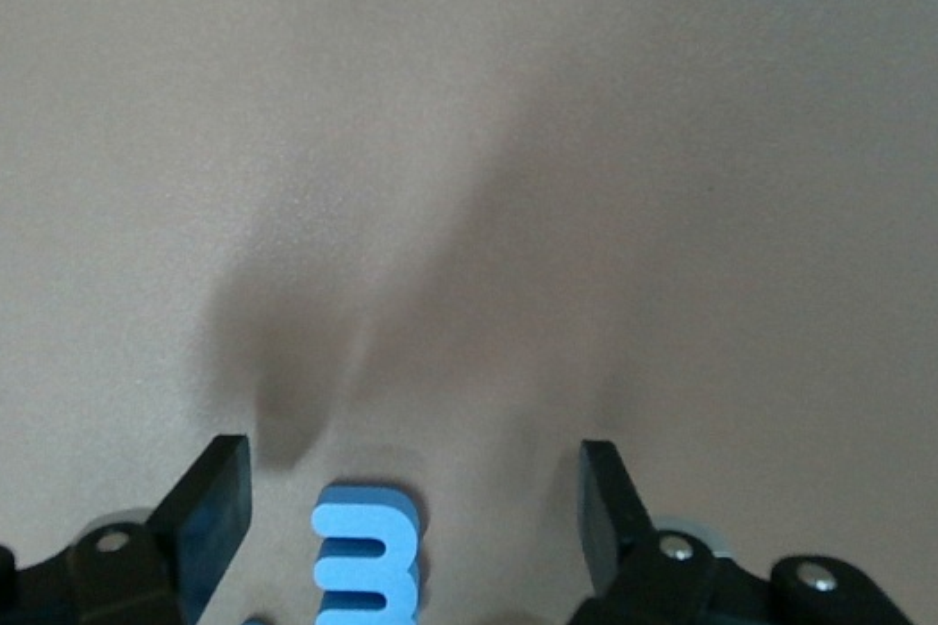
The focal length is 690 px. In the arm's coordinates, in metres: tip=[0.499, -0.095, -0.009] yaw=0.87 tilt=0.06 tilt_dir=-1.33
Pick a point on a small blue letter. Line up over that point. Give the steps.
Small blue letter: at (367, 572)
Where the gripper would land: (414, 483)
Offset right in the picture ≈ -0.011 m
Offset up in the picture ≈ -0.017 m
Picture right, in the arm's axes = (cos(yaw), sin(yaw)) = (cos(0.87), sin(0.87)) = (0.645, 0.764)
Picture up, in the arm's axes = (-sin(yaw), cos(yaw)) = (-0.764, 0.645)
Move = offset right × picture right + offset up × picture up = -0.011 × (0.645, 0.764) + (-0.017) × (-0.764, 0.645) = (0.006, -0.019) m
New position = tip + move = (0.499, -0.095) + (0.006, -0.019) = (0.505, -0.114) m
Distance to move = √(0.006² + (-0.019)²) = 0.01992 m
Lined up to begin with (within 0.02 m)? 0.01992 < 0.02, so yes
